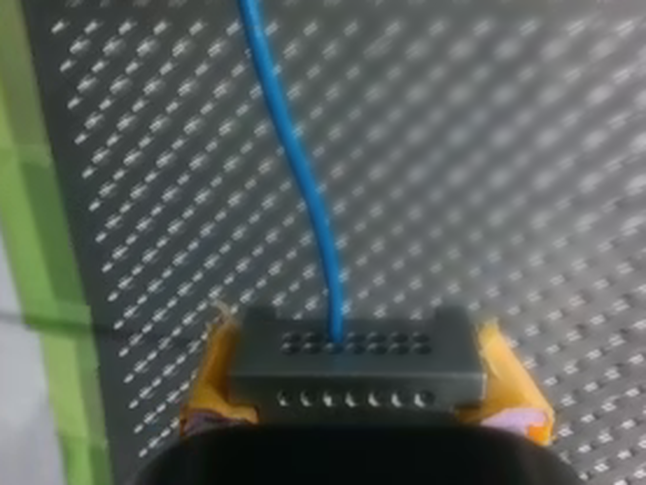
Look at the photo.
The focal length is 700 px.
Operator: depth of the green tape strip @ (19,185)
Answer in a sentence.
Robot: The camera is 16.7 inches from the green tape strip @ (19,185).
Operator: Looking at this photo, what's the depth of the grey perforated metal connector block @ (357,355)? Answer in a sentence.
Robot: The grey perforated metal connector block @ (357,355) sits about 4.5 inches away.
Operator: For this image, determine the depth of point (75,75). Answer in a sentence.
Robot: I'd estimate 15.1 inches.
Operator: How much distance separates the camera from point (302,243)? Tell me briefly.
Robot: 15.0 inches, roughly.
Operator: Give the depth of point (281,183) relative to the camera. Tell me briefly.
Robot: 14.6 inches.
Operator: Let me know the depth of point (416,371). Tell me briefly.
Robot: About 4.3 inches from the camera.
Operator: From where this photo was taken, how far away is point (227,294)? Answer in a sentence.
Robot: It's roughly 16.1 inches from the lens.
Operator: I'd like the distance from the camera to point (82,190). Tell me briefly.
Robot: Roughly 16.2 inches.
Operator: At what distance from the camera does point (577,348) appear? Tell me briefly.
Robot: 14.0 inches, roughly.
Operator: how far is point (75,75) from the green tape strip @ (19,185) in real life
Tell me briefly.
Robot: Close to 3.3 inches.
